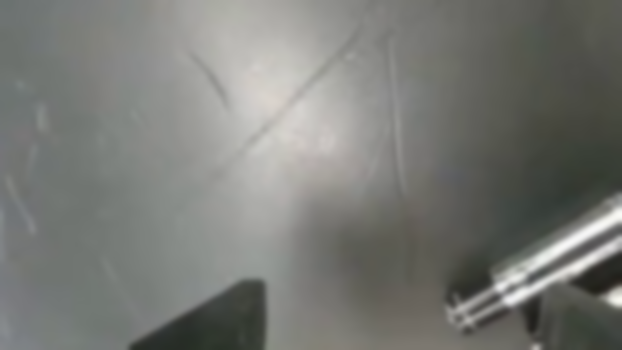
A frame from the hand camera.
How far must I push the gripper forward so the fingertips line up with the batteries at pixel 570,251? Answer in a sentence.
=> The batteries at pixel 570,251 lies ahead of the gripper tips, along the gripper axis, by 17 mm.
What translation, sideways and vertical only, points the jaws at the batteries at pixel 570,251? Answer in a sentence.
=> The end effector points straight at the batteries at pixel 570,251 after shifting 35 mm right and 5 mm up.
